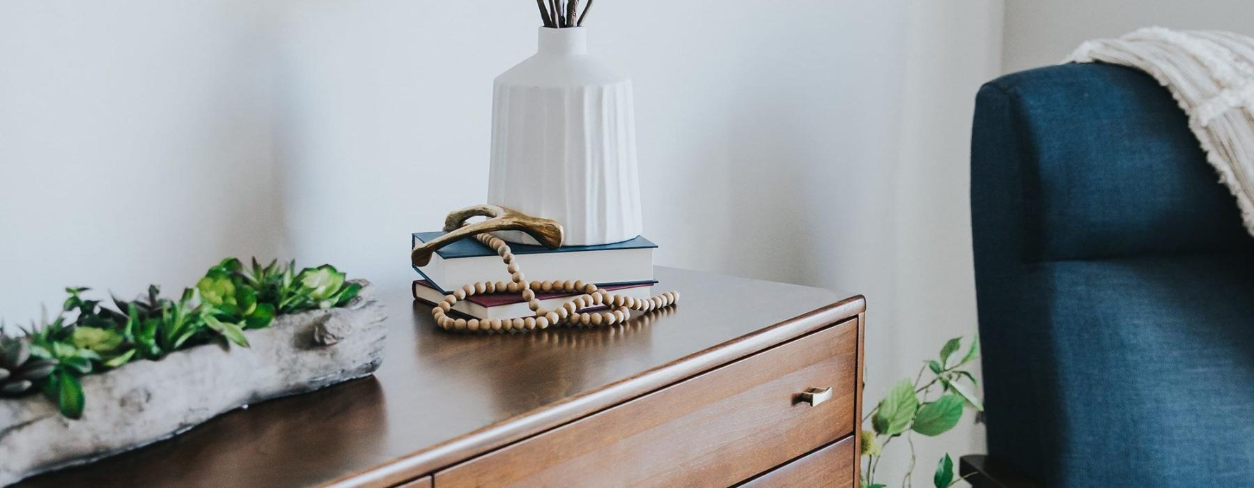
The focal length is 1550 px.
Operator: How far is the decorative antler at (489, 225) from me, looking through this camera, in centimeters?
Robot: Approx. 150.5 cm
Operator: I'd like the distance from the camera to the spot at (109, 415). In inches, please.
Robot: Approx. 43.9 in
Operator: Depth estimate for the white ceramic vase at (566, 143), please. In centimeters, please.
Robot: Approx. 153.3 cm
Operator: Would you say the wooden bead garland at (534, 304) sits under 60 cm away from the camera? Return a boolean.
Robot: False
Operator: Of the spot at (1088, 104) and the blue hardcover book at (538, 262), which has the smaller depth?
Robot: The blue hardcover book at (538, 262)
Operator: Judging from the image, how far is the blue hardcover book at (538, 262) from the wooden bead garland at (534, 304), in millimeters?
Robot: Approx. 69 mm
